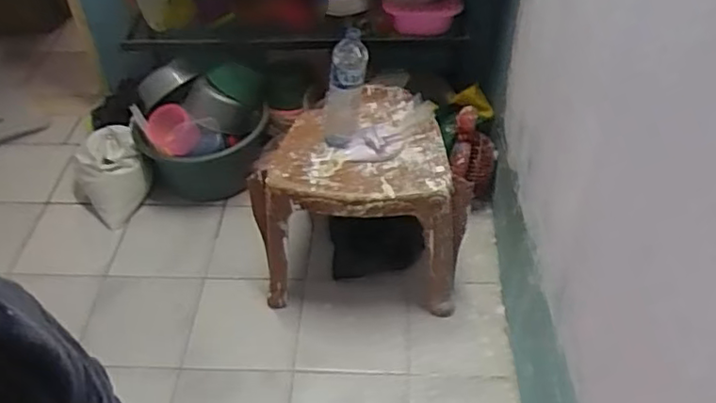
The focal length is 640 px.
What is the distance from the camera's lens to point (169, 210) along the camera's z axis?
7.315 feet

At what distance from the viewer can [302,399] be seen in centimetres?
170.6

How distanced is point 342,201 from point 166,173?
79.0 cm

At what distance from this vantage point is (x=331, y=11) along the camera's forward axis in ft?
7.063

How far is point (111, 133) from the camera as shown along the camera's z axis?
215.4cm

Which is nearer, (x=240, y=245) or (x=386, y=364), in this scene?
(x=386, y=364)

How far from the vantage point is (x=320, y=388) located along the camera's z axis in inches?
67.87

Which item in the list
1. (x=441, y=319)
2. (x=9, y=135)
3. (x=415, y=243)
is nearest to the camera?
(x=441, y=319)

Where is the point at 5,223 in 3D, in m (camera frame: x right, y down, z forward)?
(-1.264, 0.079, 2.301)

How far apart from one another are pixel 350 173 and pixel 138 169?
80.7 centimetres

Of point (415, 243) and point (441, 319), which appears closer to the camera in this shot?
point (441, 319)

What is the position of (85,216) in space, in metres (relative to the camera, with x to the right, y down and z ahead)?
(-0.954, 0.051, 2.246)

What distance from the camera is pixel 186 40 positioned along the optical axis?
2.079m

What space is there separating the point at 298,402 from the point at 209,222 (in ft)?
2.580

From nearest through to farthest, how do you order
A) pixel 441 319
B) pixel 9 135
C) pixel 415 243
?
pixel 441 319, pixel 415 243, pixel 9 135

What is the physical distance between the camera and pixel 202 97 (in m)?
2.117

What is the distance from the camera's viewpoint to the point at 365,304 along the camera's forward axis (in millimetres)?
1993

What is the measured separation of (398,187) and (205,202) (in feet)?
2.755

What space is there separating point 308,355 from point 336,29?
1.120 m

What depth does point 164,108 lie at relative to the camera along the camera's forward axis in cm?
203.1

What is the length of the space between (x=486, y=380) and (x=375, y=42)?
1.213 meters

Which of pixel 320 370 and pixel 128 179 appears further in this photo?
pixel 128 179

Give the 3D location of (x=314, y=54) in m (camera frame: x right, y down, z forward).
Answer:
(-0.147, -0.496, 2.159)
